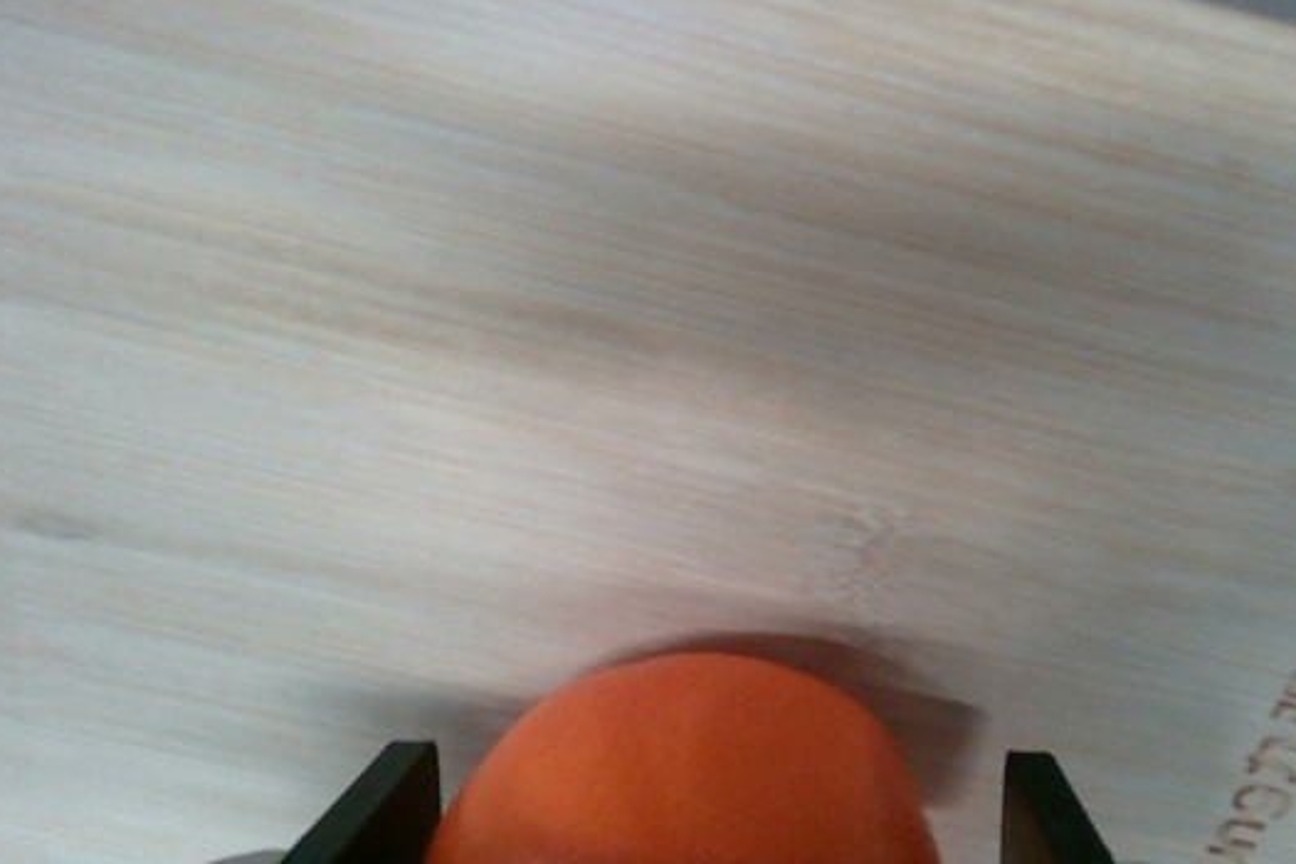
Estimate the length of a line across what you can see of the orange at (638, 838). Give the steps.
Actual size ~ 6.7 cm
Opposite edges: (435, 838), (931, 838)
Size in pixels = 931 - 435 = 496 px
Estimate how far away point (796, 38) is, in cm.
11.7
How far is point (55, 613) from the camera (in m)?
0.151
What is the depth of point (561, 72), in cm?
11.9
